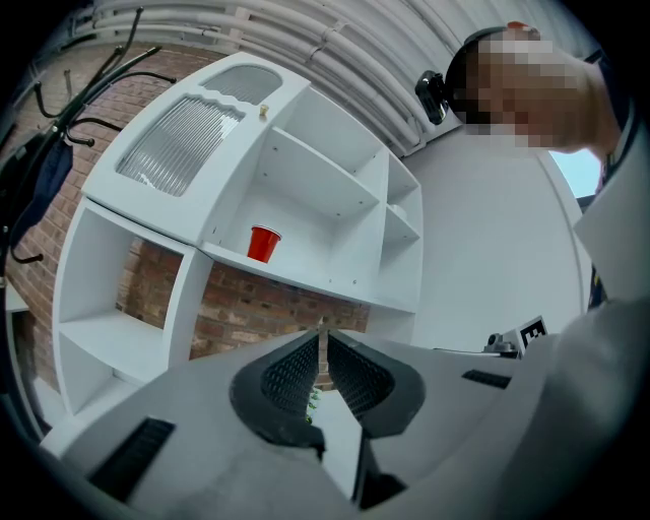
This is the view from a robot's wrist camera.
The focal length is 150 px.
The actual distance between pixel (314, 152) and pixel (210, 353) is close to 73.5 cm.
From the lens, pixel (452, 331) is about 59.6 cm away.
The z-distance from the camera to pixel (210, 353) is 42.1 cm.
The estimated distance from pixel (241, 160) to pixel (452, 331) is 103.9 cm.
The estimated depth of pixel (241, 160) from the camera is 24.4 cm.
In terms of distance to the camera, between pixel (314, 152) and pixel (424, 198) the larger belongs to pixel (424, 198).
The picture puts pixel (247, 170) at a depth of 33.0 cm.
